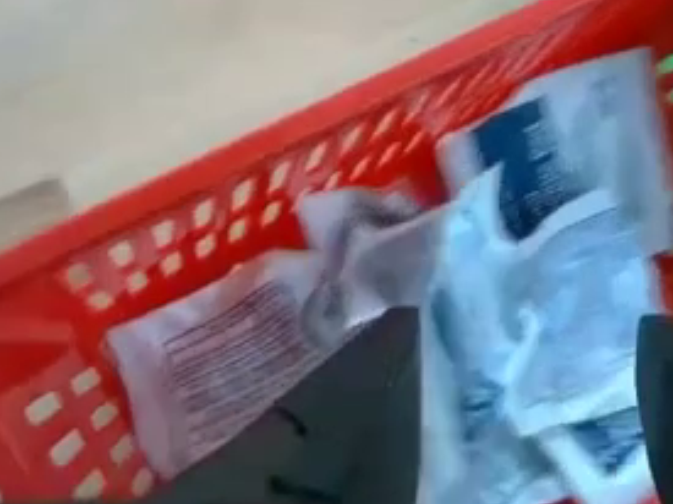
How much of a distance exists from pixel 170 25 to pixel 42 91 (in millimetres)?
29

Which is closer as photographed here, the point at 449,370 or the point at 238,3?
the point at 449,370

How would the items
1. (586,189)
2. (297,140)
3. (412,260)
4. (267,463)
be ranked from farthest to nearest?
(586,189)
(412,260)
(297,140)
(267,463)

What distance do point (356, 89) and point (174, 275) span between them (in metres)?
0.057

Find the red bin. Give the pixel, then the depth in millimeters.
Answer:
(45, 409), 130 millimeters

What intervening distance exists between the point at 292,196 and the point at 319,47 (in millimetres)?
48

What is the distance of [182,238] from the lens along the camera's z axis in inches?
5.57

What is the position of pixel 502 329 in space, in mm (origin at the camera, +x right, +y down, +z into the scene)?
(34, 16, 160)

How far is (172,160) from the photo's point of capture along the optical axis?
17.6cm

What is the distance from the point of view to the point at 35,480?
4.57 inches

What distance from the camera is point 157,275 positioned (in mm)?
155

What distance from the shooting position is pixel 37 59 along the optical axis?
6.79 inches

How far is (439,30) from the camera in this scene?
0.192 metres

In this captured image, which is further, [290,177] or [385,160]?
[385,160]

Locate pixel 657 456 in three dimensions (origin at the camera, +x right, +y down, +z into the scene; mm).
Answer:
(39, 25, 94)

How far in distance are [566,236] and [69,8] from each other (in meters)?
0.116

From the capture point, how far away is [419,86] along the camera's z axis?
0.131 metres

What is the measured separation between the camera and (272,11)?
0.602 feet
